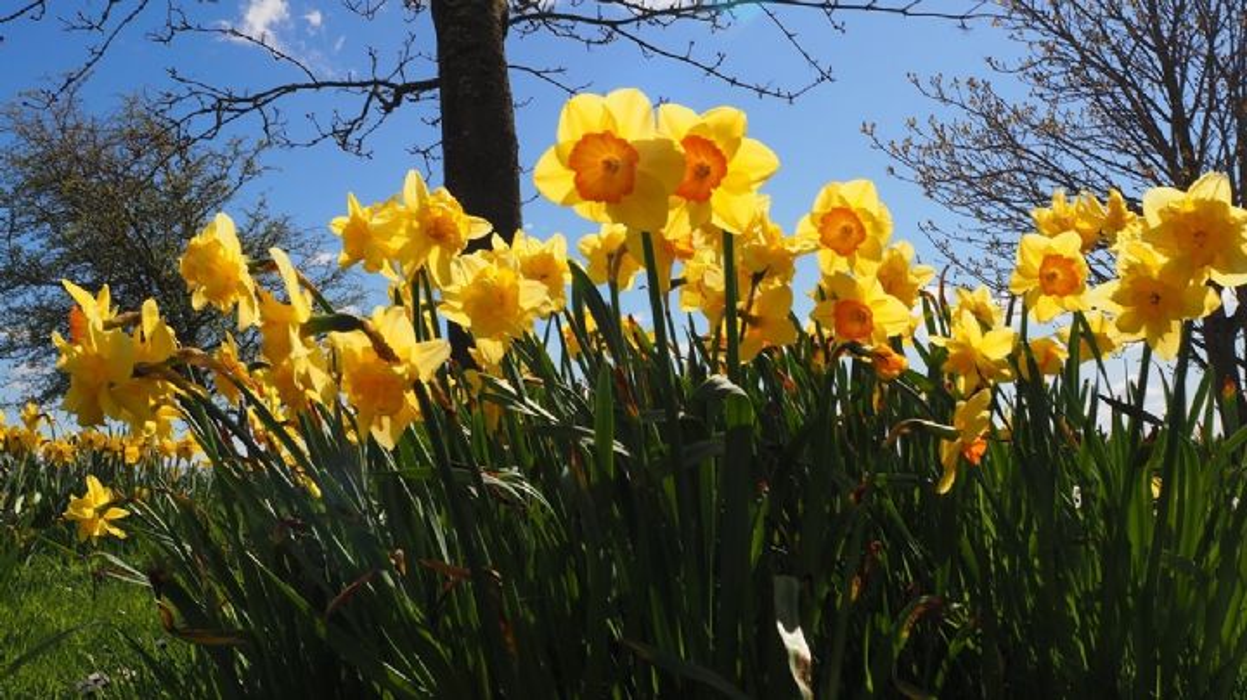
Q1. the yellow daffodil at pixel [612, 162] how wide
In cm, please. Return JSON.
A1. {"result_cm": 8.5}

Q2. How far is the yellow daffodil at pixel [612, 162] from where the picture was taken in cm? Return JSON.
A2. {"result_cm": 99.2}

